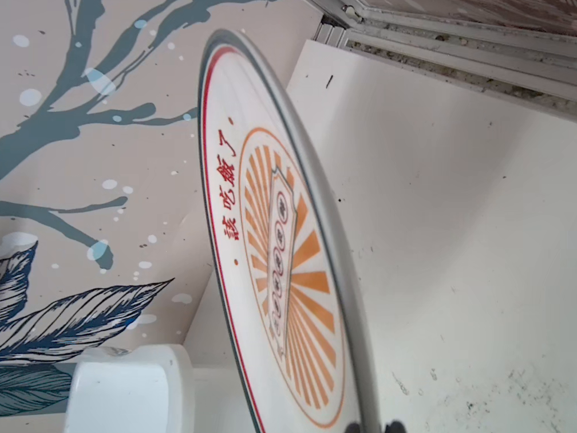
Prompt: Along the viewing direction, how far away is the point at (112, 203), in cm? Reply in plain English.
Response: In camera coordinates, the point at (112, 203) has a depth of 55.1 cm.

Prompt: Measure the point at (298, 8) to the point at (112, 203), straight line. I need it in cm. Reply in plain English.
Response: The straight-line distance between the point at (298, 8) and the point at (112, 203) is 33.5 cm.

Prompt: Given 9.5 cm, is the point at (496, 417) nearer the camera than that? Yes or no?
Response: No.

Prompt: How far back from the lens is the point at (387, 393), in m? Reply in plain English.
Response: The camera is separated from the point at (387, 393) by 0.299 m.

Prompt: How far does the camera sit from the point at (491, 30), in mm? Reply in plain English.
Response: From the lens, the point at (491, 30) is about 332 mm away.

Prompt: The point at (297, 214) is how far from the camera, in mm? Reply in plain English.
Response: From the viewpoint of this photo, the point at (297, 214) is 123 mm away.

